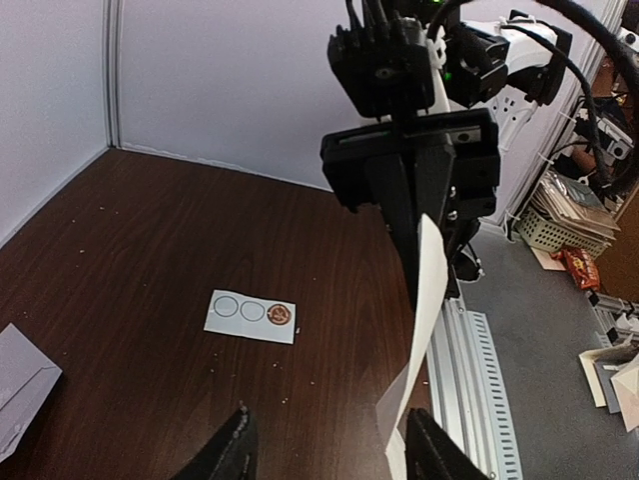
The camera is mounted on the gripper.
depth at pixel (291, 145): 0.710 metres
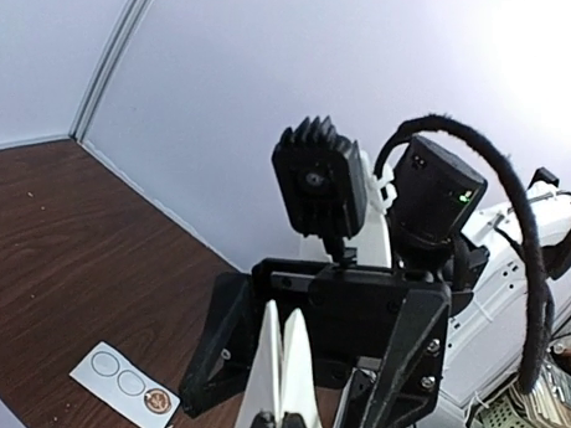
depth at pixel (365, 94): 0.679 metres
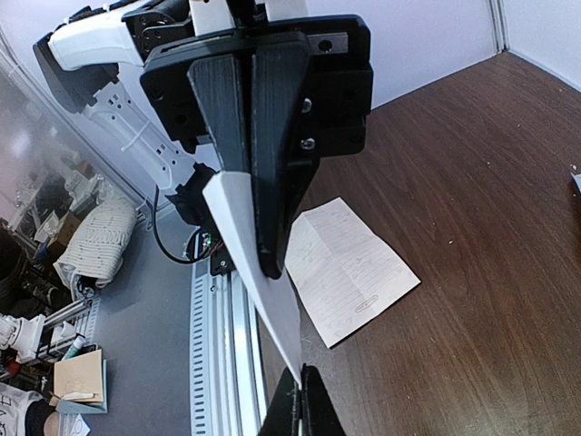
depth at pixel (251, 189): 0.091 metres
